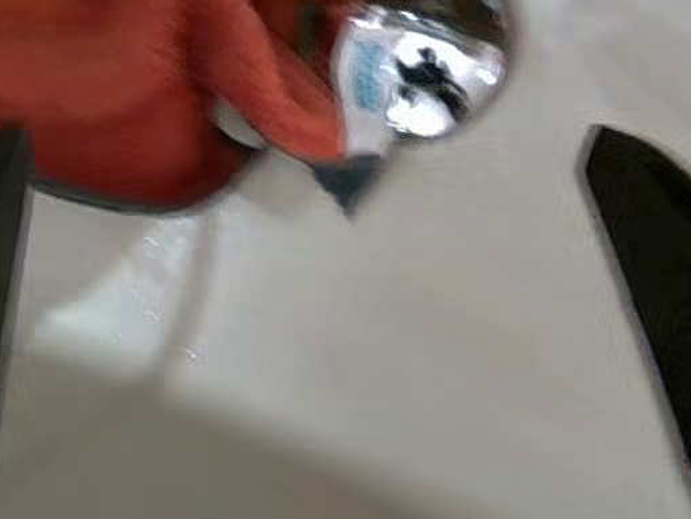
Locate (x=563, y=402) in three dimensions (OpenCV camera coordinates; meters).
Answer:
(0.071, 0.047, 0.301)

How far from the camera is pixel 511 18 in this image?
28.4cm

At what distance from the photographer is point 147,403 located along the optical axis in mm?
328

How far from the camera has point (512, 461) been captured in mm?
306

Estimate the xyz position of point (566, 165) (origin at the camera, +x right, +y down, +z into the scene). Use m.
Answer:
(0.071, -0.031, 0.290)

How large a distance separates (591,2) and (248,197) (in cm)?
13.2

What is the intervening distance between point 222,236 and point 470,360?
0.097 metres

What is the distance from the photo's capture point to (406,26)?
0.920ft

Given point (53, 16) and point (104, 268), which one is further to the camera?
point (104, 268)

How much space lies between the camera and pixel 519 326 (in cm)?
30.1

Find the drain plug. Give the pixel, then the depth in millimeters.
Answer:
(426,49), 282 millimeters

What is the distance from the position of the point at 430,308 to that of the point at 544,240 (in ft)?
0.146

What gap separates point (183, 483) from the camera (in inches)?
12.88

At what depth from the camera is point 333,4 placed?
27.7 centimetres

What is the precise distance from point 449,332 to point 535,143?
0.230 feet

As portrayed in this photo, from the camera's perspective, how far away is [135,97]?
214 mm

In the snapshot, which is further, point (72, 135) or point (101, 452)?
point (101, 452)
